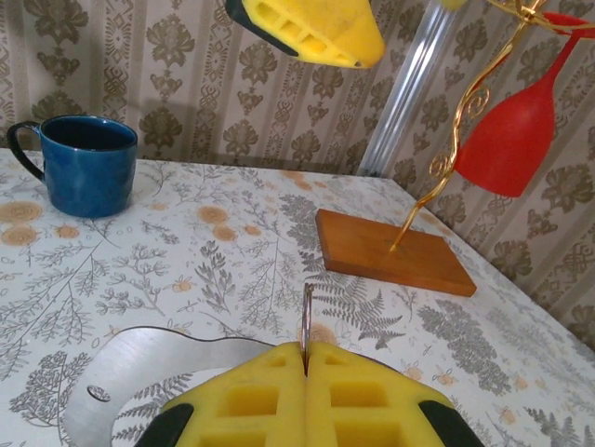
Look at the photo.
[request] Please report the distance between the lens and the metal strip at column 437, row 20.
A) 36.0 centimetres B) 128.1 centimetres C) 68.0 centimetres
[reply] C
[request] Could you tell me the width of the blue mug?
A) 18.3 centimetres B) 47.1 centimetres C) 11.4 centimetres D) 29.3 centimetres
[reply] C
[request] Depth of the blue mug from the viewer?
A) 34.7 centimetres B) 67.1 centimetres
[reply] A
